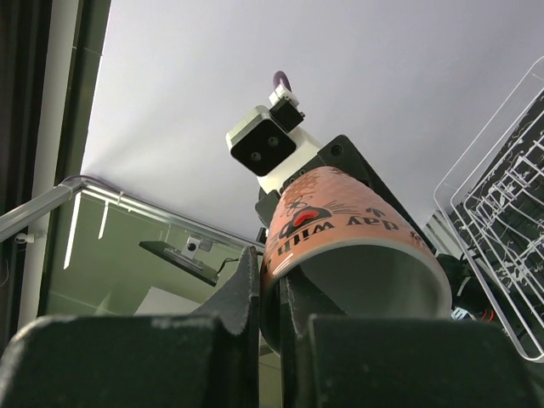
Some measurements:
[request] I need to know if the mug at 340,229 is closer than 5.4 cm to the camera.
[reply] No
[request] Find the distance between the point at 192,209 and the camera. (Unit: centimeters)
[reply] Its depth is about 93 cm.
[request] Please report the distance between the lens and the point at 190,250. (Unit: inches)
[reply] 37 in from the camera.
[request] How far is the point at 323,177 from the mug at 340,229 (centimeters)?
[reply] roughly 6 cm
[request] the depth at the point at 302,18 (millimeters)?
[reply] It's 710 mm away.
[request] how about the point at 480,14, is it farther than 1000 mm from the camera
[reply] No
